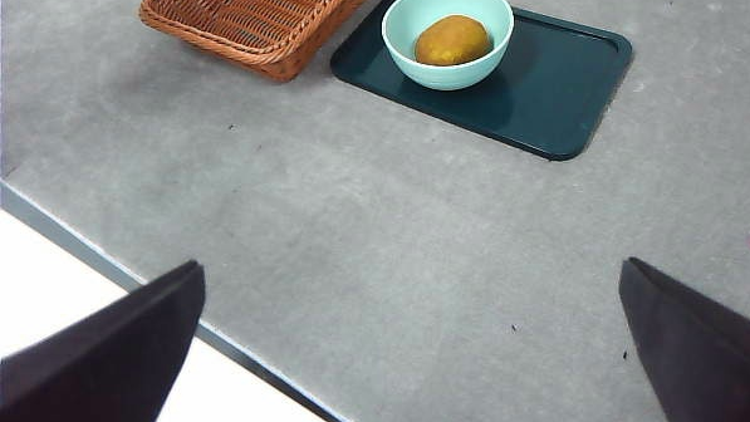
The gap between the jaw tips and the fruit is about 16.3 inches.
